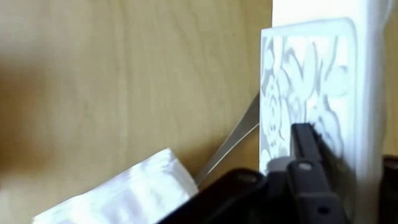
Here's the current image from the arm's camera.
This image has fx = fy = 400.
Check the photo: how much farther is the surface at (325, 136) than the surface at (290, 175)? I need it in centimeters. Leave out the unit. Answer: 2.2
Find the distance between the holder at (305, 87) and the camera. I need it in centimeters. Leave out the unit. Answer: 16.5
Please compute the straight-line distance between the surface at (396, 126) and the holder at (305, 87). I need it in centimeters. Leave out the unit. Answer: 20.1
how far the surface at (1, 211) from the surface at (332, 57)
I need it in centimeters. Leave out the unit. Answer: 39.0
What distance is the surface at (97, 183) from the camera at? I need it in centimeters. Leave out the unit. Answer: 39.5
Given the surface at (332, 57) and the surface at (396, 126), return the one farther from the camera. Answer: surface at (396, 126)
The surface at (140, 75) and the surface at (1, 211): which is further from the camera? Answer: surface at (1, 211)
